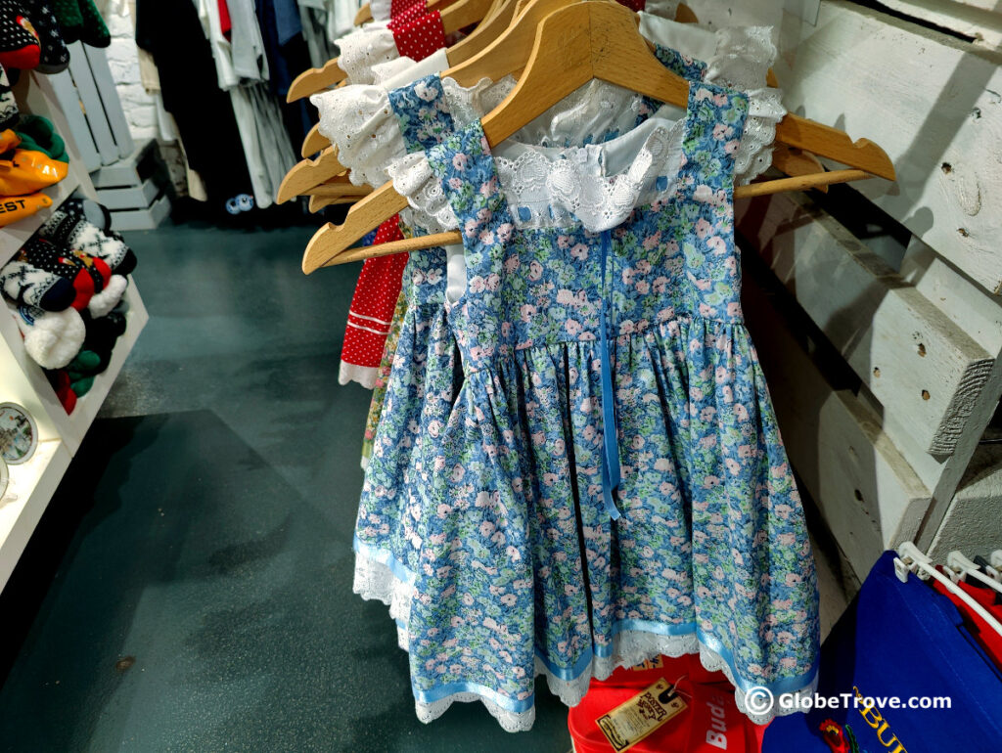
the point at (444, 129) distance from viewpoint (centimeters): 70
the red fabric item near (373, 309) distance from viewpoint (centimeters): 103
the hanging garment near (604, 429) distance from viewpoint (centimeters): 78
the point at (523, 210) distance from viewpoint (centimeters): 71
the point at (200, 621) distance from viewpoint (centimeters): 125
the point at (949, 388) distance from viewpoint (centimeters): 73
